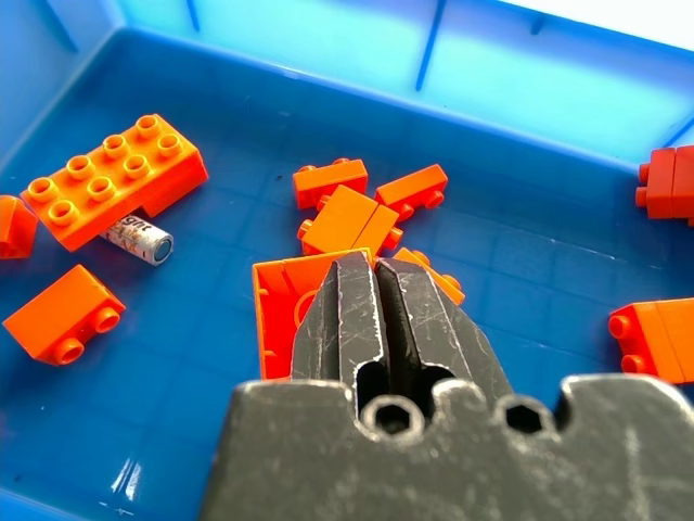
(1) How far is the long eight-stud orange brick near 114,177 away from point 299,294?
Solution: I'd say 3.8 inches.
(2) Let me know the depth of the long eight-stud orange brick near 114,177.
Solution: Estimated at 6.4 inches.
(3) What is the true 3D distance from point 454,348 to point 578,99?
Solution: Straight line: 6.9 inches.
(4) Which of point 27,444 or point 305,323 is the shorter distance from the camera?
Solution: Should be point 305,323.
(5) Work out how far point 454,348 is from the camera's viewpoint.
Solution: 2.7 inches, roughly.
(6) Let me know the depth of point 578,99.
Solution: Roughly 7.5 inches.
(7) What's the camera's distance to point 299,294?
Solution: Roughly 4.7 inches.
